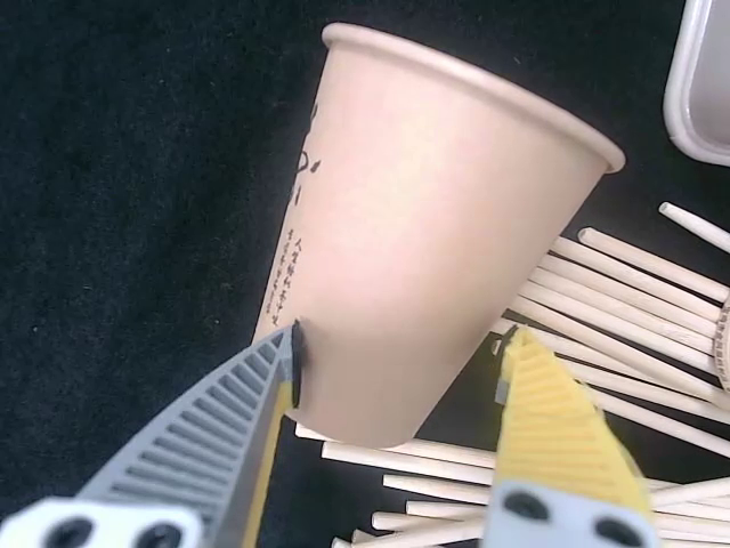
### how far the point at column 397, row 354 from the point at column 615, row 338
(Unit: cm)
about 9.6 centimetres

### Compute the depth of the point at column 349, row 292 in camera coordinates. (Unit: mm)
about 119 millimetres

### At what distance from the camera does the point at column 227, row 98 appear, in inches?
about 6.3 inches

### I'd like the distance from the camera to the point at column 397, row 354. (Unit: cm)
about 12.5 centimetres

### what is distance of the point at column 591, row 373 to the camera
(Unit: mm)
about 178 millimetres

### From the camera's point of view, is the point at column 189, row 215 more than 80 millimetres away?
yes

